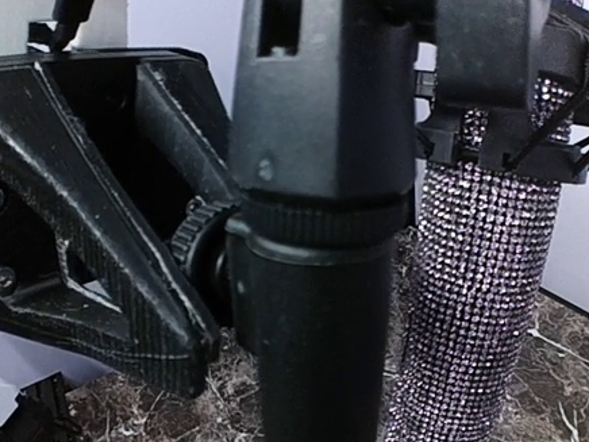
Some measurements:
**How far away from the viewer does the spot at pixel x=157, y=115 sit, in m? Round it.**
0.11 metres from the camera.

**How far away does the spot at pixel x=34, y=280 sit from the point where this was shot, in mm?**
About 98 millimetres from the camera.

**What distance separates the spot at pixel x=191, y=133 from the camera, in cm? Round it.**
It's roughly 10 centimetres from the lens.

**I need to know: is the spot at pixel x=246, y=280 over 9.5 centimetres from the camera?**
no

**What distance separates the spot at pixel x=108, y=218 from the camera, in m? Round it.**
Close to 0.07 metres.

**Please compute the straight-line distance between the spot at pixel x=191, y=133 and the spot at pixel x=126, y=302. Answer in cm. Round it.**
Straight line: 4 centimetres.

